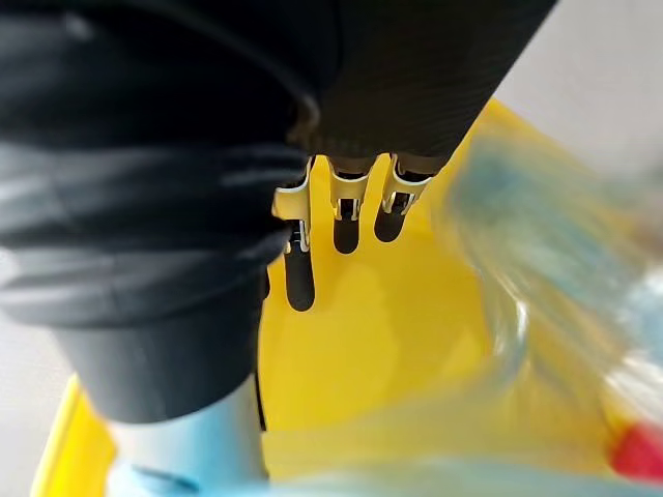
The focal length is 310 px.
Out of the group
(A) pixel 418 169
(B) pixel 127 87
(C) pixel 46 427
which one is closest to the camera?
(B) pixel 127 87

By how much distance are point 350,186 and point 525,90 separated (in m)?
0.290

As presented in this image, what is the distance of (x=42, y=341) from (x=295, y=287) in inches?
4.83

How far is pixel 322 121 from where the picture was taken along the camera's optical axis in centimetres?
7.1

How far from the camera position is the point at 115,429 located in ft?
0.201

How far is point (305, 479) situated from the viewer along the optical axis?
0.166 metres

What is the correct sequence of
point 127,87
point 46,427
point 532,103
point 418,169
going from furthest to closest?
point 532,103, point 46,427, point 418,169, point 127,87

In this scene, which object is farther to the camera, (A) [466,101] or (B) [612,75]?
(B) [612,75]

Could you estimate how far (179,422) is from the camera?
0.198 feet

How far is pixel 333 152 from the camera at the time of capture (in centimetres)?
8.5

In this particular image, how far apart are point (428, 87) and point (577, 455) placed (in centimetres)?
26.9

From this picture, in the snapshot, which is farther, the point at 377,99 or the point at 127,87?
the point at 377,99

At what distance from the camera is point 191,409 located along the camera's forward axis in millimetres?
61

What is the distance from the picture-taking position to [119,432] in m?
0.062

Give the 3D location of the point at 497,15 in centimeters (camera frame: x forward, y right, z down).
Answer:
(4.9, 2.8, -3.9)

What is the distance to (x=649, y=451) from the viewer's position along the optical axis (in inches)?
7.35

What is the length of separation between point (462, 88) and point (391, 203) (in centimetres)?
7.0

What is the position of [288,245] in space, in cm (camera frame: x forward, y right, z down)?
(13.7, -1.5, -0.7)

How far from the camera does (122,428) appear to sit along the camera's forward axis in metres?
0.060

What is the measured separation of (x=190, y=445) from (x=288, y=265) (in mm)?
93

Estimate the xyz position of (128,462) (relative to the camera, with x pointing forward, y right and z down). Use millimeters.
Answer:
(64, -40, 41)

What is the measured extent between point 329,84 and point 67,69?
0.136 ft

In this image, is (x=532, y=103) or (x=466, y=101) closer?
(x=466, y=101)
